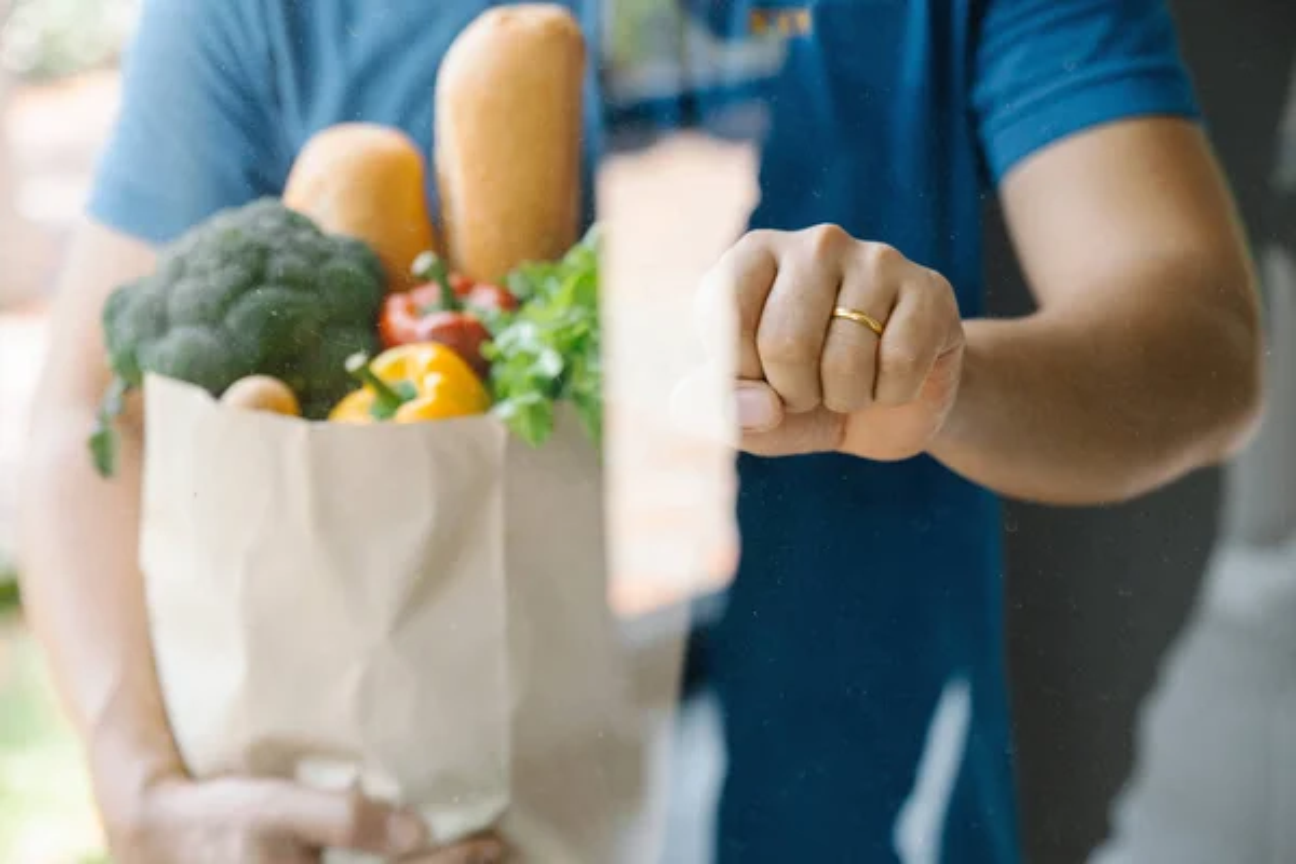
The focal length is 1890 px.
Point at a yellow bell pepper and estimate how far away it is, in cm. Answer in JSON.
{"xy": [411, 387], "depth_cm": 101.5}
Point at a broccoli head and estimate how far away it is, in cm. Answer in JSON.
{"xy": [245, 312], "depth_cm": 100.6}
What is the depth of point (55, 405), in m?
1.044
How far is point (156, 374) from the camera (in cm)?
101.4
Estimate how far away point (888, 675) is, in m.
1.147
